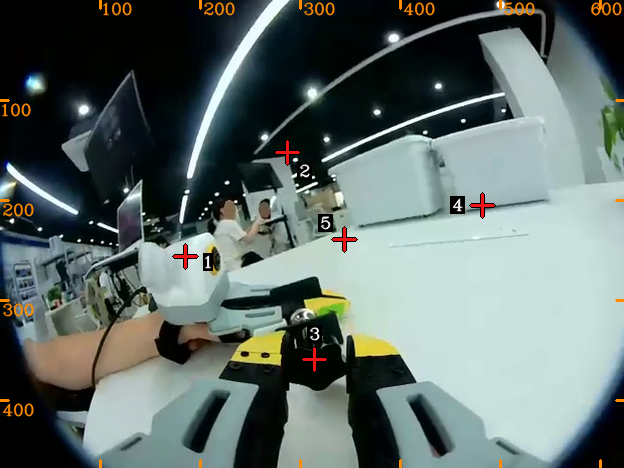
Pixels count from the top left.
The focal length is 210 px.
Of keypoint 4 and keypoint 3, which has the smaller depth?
keypoint 3

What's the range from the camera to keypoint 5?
roughly 0.68m

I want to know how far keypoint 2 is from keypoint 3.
roughly 5.31m

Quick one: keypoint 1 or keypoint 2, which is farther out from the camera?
keypoint 2

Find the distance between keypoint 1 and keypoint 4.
roughly 0.71m

